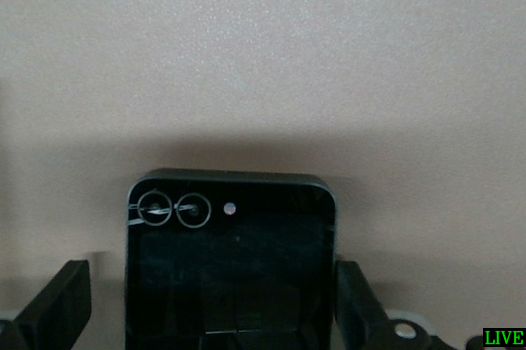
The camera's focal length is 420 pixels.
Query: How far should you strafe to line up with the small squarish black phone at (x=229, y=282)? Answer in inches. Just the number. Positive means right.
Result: 0.3
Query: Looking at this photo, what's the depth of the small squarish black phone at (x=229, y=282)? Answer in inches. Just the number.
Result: 5.4
